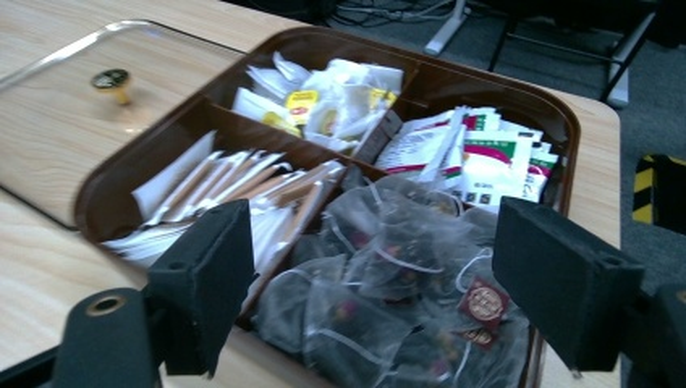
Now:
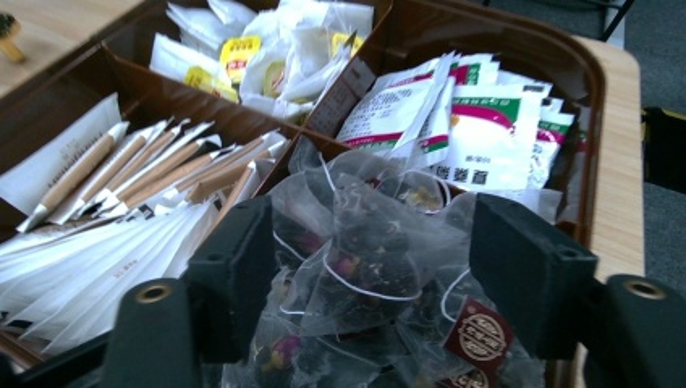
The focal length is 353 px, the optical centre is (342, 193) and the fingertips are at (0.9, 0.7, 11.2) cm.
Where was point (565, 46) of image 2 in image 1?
[550, 103]
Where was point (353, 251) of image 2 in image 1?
[395, 241]
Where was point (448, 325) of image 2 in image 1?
[461, 295]
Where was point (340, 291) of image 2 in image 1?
[386, 268]
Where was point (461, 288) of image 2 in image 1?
[472, 270]
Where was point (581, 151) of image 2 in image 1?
[561, 181]
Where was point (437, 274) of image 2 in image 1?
[453, 261]
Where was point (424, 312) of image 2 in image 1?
[444, 287]
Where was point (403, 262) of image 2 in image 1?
[430, 249]
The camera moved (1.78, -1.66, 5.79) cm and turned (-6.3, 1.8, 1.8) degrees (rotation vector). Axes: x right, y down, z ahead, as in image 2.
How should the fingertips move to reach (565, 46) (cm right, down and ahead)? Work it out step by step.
Match in image 1: (550, 103)
Lens distortion: small
Corrected for the turn = (550, 103) rotated by (6.3, -1.8, -1.8) degrees = (539, 56)
Shift in x = 539 - 565 = -26 px
Pixels from centre = 539 - 342 = 197 px
Depth = (focal length · move right - pixels from centre · move ahead) / shift = (353 · 1.78 - 197 · 5.79) / (-26) = (628.34 - 1140.63) / (-26) = -512.29 / (-26) = 19.7 cm
Right of the camera ≈ 12.6 cm
Down from the camera ≈ -8.4 cm
Offset = (right, down, depth) - fingertips = (12.6, -8.4, 19.7) - (0.9, 0.7, 11.2) = (11.7, -9.1, 8.5) cm
Would the fingertips close on that exact spot? no
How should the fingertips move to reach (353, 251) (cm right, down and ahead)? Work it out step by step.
Match in image 1: (395, 241)
Lens distortion: small
Corrected for the turn = (395, 241) rotated by (6.3, -1.8, -1.8) degrees = (384, 200)
Shift in y = 200 - 251 = -51 px
Pixels from centre = 200 - 193 = 7 px
Depth = (focal length · move down - pixels from centre · move ahead) / shift = (353 · (-1.66) - 7 · 5.79) / (-51) = (-585.98 - 40.53) / (-51) = -626.51 / (-51) = 12.3 cm
Right of the camera = (x - centre x) · depth / focal length = (353 - 342) · 12.3 / 353 = 0.4 cm
Down from the camera = (y - centre y) · depth / focal length = (251 - 193) · 12.3 / 353 = 2.0 cm
Offset = (right, down, depth) - fingertips = (0.4, 2.0, 12.3) - (0.9, 0.7, 11.2) = (-0.5, 1.3, 1.1) cm
Would the fingertips close on that exact spot? maybe
